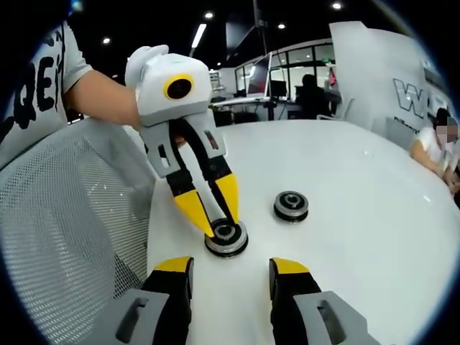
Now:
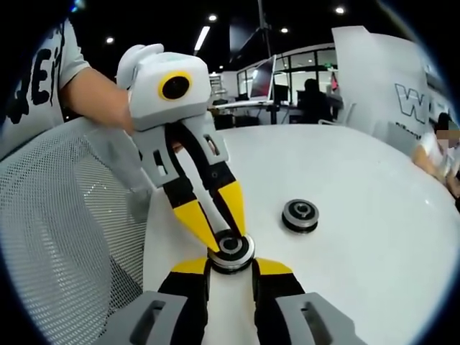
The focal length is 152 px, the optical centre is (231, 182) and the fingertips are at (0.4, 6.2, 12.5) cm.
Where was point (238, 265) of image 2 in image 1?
[231, 248]
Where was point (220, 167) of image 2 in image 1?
[218, 160]
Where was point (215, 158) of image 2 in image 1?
[214, 152]
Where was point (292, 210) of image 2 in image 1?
[283, 200]
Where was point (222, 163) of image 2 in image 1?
[220, 157]
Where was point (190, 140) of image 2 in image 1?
[192, 135]
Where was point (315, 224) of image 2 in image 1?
[306, 214]
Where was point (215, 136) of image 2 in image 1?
[215, 132]
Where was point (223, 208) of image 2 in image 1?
[219, 198]
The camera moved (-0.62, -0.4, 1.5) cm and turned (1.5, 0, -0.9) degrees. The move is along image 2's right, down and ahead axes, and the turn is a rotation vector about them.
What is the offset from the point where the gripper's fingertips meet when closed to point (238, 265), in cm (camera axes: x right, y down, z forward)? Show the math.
In image 1: (231, 248)
Lens distortion: too large to triangulate
Depth by eye ≈ 11.2 cm
Right of the camera ≈ 0.5 cm
Down from the camera ≈ 6.9 cm
From the fingertips = (right, down, depth) − fingertips = (0.5, 6.9, 11.2) − (0.4, 6.2, 12.5) = (0.1, 0.7, -1.3) cm
If I closed now, would that point be between the fingertips? yes
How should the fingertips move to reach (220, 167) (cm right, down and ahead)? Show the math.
In image 1: (218, 160)
Lens distortion: small
With the camera's turn undone = (218, 160) rotated by (-1.5, 0, 0.9) degrees = (218, 164)
Disparity in y = 164 − 167 = -3 px, too small to triangulate
Depth by eye ≈ 13.6 cm
Right of the camera = (x − centre x) × depth / focal length = (220 − 231) × 13.6 / 152 = -1.0 cm
Down from the camera = (y − centre y) × depth / focal length = (167 − 182) × 13.6 / 152 = -1.3 cm
From the fingertips = (right, down, depth) − fingertips = (-1.0, -1.3, 13.6) − (0.4, 6.2, 12.5) = (-1.4, -7.5, 1.1) cm
If I closed now, would that point be between the fingertips? no
